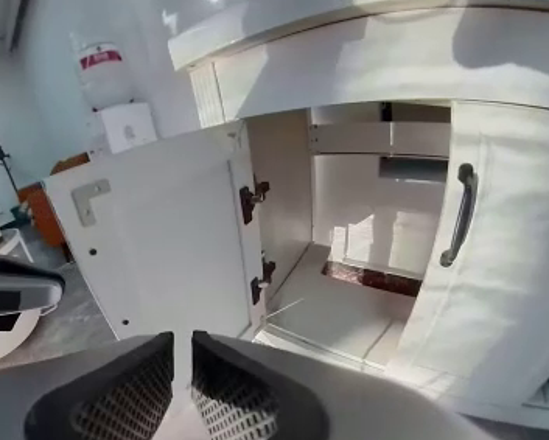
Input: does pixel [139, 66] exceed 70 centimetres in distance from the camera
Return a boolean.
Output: true
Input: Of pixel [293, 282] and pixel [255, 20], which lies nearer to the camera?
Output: pixel [255, 20]
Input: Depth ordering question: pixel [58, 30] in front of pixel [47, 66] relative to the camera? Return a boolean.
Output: true
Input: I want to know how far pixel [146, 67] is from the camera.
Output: 90.2 centimetres
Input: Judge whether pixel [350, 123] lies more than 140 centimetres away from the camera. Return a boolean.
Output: false
